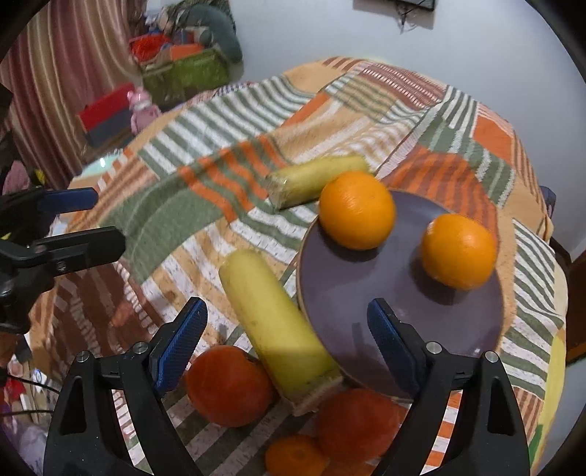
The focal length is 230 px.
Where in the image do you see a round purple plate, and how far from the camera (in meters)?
(403, 304), 0.154 meters

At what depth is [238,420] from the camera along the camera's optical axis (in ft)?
0.284

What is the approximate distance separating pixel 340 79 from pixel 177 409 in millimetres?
517

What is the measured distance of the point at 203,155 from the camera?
266 mm

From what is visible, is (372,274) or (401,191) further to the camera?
(401,191)

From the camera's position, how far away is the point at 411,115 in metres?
0.300

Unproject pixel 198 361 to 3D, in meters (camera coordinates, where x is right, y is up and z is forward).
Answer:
(-0.048, -0.064, 0.103)

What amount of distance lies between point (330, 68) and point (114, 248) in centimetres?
50.2

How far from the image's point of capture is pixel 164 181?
20.3 cm

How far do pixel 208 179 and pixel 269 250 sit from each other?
4.29 inches

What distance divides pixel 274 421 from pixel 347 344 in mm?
70

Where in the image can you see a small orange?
[295, 458]

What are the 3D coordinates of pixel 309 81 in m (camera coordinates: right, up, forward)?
(0.045, 0.311, 0.355)

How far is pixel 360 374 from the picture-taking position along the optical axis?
0.383 ft

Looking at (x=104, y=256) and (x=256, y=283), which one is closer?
(x=104, y=256)

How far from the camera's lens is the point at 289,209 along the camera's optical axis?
21.4cm

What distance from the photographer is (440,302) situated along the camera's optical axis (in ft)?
0.492

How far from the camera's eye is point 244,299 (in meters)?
0.127

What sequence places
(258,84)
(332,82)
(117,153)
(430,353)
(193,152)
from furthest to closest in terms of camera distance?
(117,153), (332,82), (258,84), (193,152), (430,353)
